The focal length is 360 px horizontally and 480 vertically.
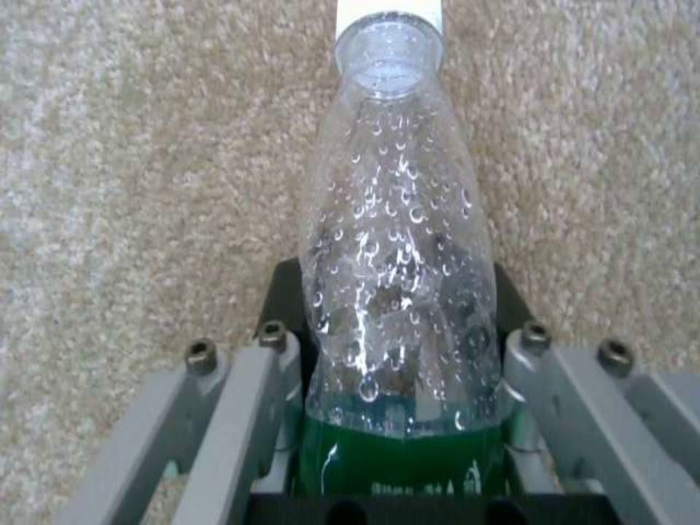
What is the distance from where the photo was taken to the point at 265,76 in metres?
0.148

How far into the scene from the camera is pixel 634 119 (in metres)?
0.140

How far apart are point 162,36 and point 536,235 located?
16.7 cm

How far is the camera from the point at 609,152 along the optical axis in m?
0.139

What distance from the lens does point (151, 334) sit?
5.46 inches

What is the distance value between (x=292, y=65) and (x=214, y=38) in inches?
1.38

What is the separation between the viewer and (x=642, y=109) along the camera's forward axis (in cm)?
14.1

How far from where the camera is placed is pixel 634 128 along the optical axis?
140 millimetres

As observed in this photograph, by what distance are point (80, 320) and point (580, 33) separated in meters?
0.220

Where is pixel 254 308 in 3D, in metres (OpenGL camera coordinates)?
(-0.037, -0.013, -0.139)

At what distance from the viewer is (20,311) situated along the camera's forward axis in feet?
0.464

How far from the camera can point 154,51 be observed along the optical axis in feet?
0.495

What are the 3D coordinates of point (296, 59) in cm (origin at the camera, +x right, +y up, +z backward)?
(-2.2, 6.4, -14.8)

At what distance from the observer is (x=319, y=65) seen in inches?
5.78

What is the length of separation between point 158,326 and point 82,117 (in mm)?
76

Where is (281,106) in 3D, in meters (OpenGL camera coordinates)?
(-0.028, 0.049, -0.146)

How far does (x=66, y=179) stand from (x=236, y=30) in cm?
8.4

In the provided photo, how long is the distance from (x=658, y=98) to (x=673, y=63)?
0.041ft
